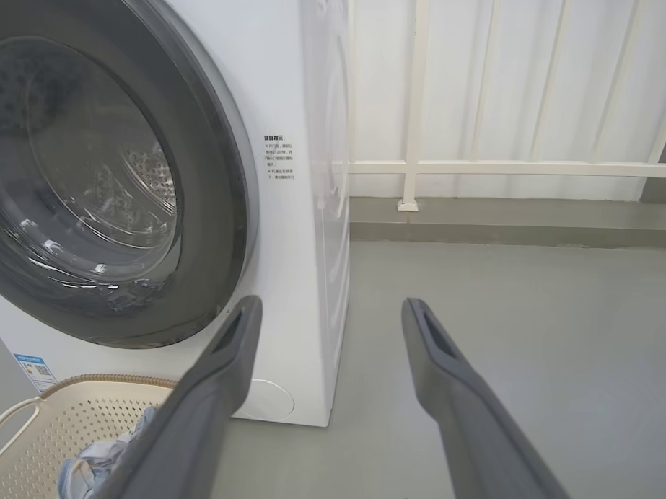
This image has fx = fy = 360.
Q: distance the spot at x=304, y=250 and the door at x=213, y=205
A: It's about 11.4 cm.
Q: Is the spot at x=408, y=171 further back in the scene than the door at x=213, y=205?
A: Yes
Q: What is the range offset of the spot at x=281, y=231 behind the spot at x=101, y=11?
A: About 11.7 cm further away.
Q: Check if the spot at x=174, y=438 is closer to camera than the white railing at x=551, y=167.
A: Yes
Q: I'd like to know the distance between the white railing at x=551, y=167 and the spot at x=605, y=99.
A: They're about 22.9 cm apart.
Q: does the spot at x=605, y=99 sit closer to the lens than the spot at x=304, y=250 does
A: No
Q: Please report the distance between the lens and the spot at x=405, y=167.
A: Around 112.8 cm.
